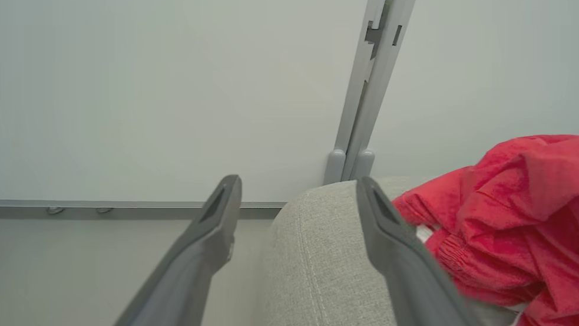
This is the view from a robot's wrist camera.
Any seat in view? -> Yes
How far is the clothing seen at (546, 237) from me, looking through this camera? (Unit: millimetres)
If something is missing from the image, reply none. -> 180
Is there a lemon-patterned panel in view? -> No
